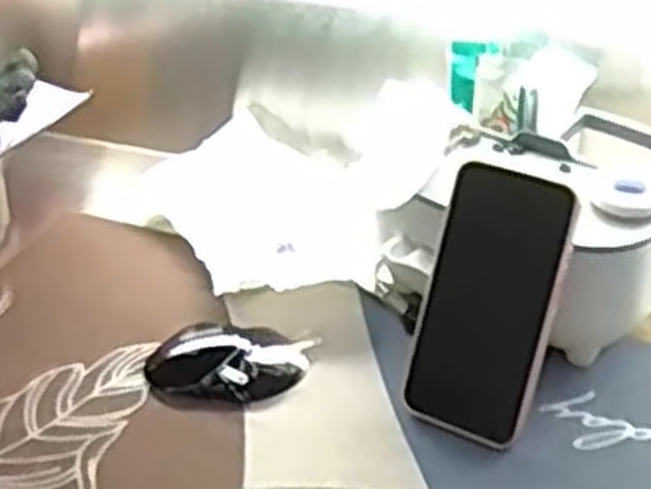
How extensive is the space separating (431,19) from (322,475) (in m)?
0.344

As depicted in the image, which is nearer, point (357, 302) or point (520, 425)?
point (520, 425)

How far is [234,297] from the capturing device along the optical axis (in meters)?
0.755

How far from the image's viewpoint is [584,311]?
26.07 inches

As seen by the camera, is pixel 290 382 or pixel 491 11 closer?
pixel 290 382

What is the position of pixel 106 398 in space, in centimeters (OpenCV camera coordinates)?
(-13.8, 9.6, 69.3)

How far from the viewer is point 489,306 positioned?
2.123ft

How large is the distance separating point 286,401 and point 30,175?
371 millimetres

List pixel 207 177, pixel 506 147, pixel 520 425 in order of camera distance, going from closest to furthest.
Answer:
pixel 520 425 < pixel 506 147 < pixel 207 177

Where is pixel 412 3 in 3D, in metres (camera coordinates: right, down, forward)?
(0.062, -0.173, 0.775)

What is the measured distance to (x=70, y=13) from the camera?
3.277ft

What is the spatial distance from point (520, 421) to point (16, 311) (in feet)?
1.185

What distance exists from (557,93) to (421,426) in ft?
0.828

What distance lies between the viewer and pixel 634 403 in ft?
2.216

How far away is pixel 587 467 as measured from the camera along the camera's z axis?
64.3 cm

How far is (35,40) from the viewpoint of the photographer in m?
1.035

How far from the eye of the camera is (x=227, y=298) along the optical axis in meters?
0.754

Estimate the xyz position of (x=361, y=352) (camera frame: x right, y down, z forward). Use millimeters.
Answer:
(23, 70, 719)

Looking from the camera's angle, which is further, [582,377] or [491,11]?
[491,11]

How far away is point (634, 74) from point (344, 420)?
0.337 m

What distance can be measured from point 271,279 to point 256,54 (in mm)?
287

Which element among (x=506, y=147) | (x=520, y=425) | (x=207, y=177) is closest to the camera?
(x=520, y=425)

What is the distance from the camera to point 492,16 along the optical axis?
78.2 centimetres
